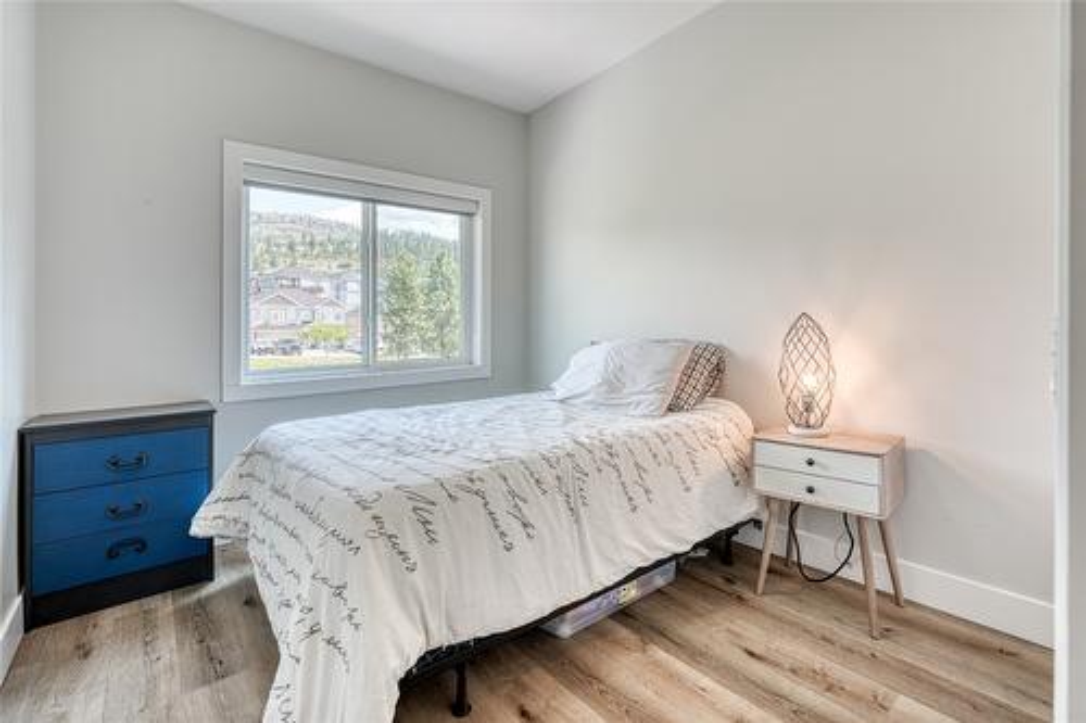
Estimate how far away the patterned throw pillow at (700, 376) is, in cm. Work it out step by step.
Opposite edges: (712, 342), (685, 411)
Real span ≈ 35.9 cm
Apparent span = sqrt((712 - 685)^2 + (411 - 342)^2) = 74 px
Focal length ≈ 530 px
Distance from the camera = focal length * real span / apparent span = 530 * 35.9 / 74 = 257.1 cm
